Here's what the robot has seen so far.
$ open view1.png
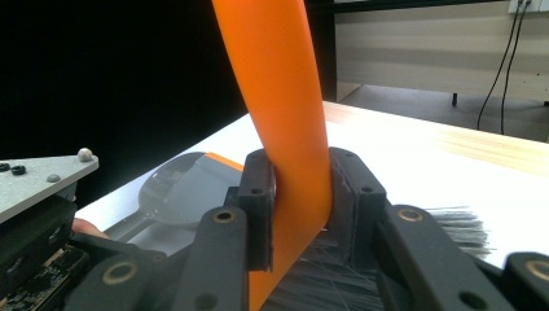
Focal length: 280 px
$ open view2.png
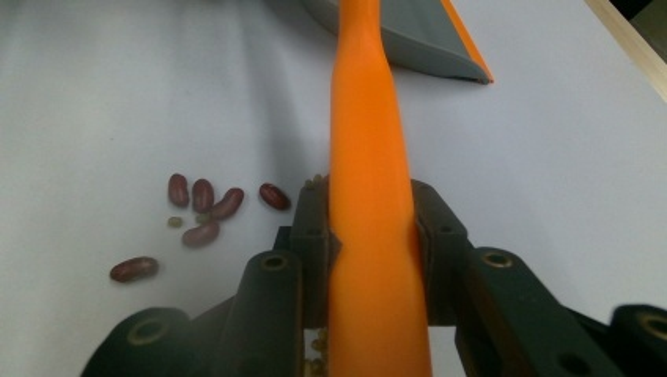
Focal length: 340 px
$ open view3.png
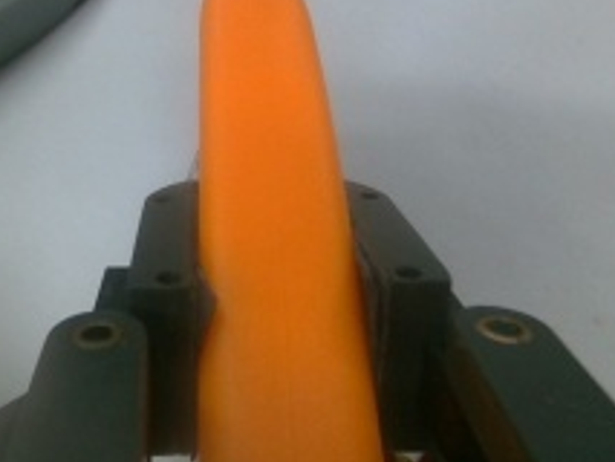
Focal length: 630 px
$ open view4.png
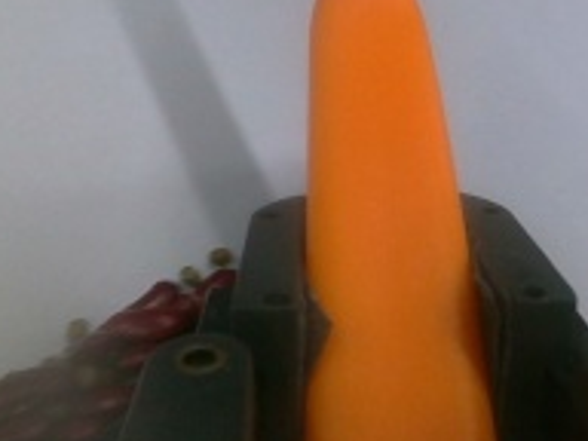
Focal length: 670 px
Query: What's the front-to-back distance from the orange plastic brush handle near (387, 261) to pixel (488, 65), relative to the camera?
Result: 150 mm
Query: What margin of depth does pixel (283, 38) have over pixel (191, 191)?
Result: 45 mm
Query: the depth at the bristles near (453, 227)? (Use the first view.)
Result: 267 mm
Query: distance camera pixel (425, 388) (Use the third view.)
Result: 81 mm
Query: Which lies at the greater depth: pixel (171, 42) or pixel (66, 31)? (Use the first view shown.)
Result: pixel (171, 42)
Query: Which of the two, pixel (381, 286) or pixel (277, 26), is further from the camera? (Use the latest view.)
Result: pixel (277, 26)
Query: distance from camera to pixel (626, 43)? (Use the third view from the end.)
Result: 359 mm
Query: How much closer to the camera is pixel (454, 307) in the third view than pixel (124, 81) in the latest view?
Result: 109 mm
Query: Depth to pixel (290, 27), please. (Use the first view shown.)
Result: 77 mm
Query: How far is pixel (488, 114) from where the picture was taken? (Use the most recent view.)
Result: 216 mm
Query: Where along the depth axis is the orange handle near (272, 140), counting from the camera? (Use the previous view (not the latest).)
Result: 85 mm
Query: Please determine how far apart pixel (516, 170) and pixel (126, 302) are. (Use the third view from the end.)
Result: 207 mm
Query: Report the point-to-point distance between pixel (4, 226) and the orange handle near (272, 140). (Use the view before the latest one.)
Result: 150 mm
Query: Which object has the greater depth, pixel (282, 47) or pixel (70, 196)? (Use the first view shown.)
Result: pixel (70, 196)
